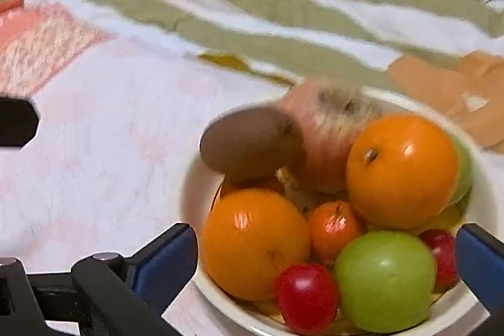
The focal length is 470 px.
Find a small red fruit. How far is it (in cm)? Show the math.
Location: (307, 292)
Edge pixels: (275, 299), (339, 299)
Apparent span = 339 − 275 = 64 px
Real span ≈ 3.1 cm
Distance from the camera = focal length × real span ÷ apparent span = 470 × 3.1 ÷ 64 = 22.8 cm
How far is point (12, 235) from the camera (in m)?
0.266
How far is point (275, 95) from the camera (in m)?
0.399
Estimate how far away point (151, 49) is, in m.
0.442
